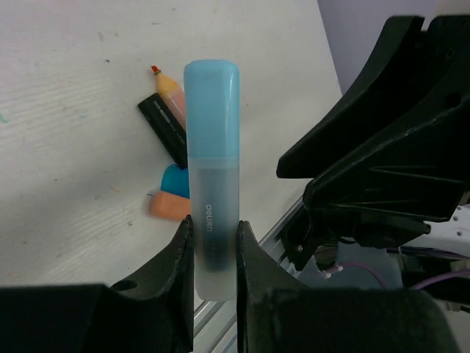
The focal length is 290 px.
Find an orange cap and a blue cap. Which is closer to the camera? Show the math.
Orange cap: pixel (169, 206), depth ≈ 25.6 cm
Blue cap: pixel (211, 80), depth ≈ 12.0 cm
Compare the depths: 12.0 < 25.6
Closer to the camera: blue cap
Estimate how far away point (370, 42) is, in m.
0.560
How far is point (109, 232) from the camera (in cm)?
23.4
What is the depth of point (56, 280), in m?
0.204
